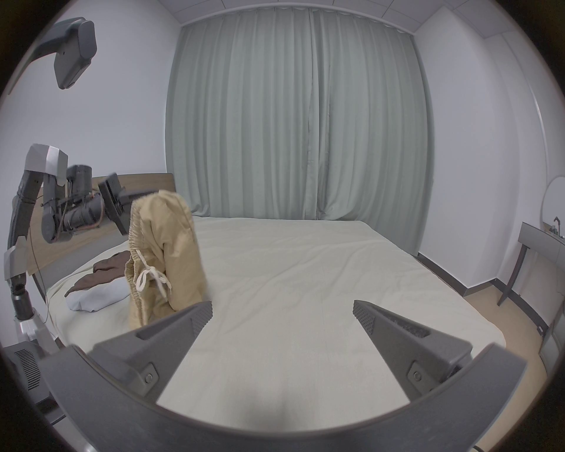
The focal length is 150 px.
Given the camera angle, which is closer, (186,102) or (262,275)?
(262,275)

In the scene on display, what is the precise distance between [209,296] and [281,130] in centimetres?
137.1

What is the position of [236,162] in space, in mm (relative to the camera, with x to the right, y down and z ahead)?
(-430, -602, 1357)

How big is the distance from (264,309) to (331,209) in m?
1.192

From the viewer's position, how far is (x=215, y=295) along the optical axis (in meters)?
0.476

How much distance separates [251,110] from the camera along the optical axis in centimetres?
117.7

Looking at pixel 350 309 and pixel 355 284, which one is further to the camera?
pixel 355 284

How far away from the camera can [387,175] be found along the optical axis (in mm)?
1268

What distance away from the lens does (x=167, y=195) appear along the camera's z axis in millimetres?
233

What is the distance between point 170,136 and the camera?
122.2 centimetres

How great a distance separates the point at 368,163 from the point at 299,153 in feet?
2.152

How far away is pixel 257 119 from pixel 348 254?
1345 mm

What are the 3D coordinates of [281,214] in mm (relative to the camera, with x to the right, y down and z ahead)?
(-1, -112, 1514)

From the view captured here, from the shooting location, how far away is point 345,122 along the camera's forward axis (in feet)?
3.779

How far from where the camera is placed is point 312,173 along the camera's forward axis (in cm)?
131.3

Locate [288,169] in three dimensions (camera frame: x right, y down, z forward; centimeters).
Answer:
(5.9, -53.1, 136.7)

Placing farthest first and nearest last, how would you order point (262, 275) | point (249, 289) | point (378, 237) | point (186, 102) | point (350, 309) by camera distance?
point (186, 102) > point (378, 237) > point (262, 275) > point (249, 289) > point (350, 309)

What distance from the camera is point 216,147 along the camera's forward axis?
1320 mm

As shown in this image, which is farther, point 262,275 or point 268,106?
point 268,106

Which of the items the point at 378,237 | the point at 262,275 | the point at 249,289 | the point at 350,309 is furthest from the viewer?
the point at 378,237

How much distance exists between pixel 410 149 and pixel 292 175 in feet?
4.106

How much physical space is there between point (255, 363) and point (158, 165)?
1.797 meters

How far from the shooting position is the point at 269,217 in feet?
4.985
